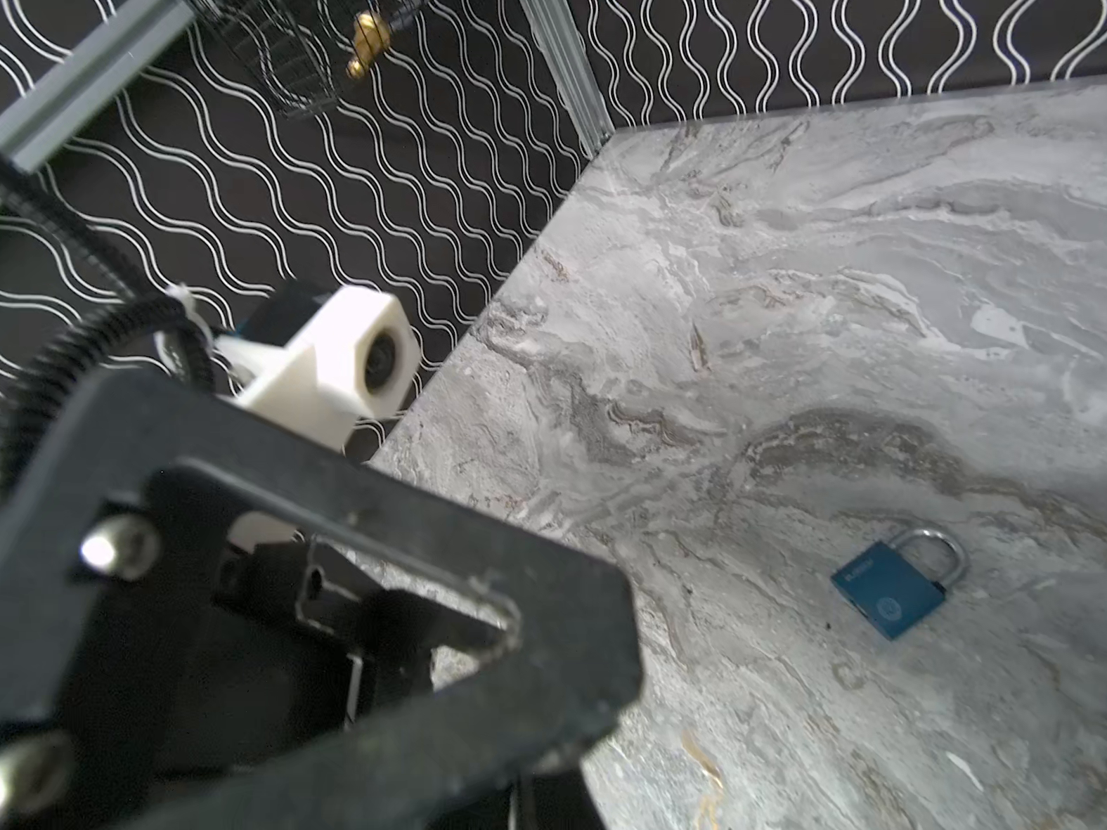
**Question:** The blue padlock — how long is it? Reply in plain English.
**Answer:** In the real world, the longest dimension of the blue padlock is about 68 millimeters.

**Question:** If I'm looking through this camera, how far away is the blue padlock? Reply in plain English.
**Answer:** Along the camera's viewing axis, the blue padlock is 253 millimeters out.

